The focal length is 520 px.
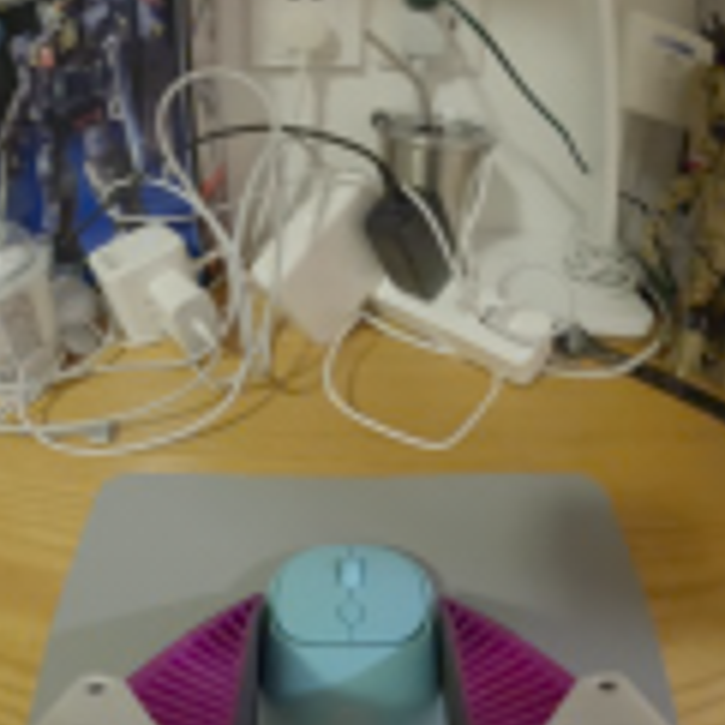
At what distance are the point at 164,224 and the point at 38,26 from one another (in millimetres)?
196

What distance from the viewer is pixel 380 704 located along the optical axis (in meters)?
0.120

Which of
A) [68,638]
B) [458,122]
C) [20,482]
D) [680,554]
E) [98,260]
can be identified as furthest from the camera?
[458,122]

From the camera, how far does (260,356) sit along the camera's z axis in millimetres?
323

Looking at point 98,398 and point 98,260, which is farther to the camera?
point 98,260

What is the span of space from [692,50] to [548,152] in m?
0.172

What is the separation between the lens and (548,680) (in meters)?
0.099

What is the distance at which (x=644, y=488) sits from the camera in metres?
0.252

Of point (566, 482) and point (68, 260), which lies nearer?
point (566, 482)

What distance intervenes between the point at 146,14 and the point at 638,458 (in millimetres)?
418

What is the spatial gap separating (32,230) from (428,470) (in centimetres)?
36.1

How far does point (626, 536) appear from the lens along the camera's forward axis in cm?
22.7

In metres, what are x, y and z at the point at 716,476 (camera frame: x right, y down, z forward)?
(0.214, 0.064, 0.258)

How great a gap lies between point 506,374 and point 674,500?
128 mm

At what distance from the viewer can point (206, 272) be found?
39.7cm

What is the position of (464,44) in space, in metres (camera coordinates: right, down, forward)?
(0.083, -0.256, 0.359)

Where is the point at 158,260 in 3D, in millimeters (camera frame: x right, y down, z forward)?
(-134, -69, 325)

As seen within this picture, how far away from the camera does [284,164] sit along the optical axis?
1.378 ft

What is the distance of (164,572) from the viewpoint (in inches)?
8.16

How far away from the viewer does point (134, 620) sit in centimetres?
18.7

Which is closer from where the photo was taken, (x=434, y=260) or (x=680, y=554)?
(x=680, y=554)

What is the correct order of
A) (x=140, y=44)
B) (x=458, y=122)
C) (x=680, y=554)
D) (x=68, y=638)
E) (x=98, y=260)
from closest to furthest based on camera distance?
(x=68, y=638) < (x=680, y=554) < (x=140, y=44) < (x=98, y=260) < (x=458, y=122)

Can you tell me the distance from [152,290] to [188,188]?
0.236ft
